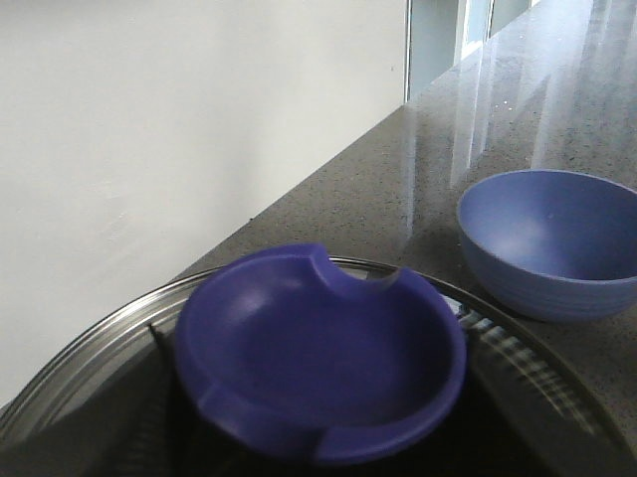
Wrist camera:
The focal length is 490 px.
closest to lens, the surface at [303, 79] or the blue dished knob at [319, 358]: the blue dished knob at [319, 358]
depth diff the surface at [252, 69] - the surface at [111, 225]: 0.074 metres
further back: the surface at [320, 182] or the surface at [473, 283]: the surface at [320, 182]
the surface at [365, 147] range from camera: 0.632 metres
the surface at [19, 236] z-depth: 0.325 metres
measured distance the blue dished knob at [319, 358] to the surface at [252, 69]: 0.393 metres
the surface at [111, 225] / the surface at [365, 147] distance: 0.348 metres
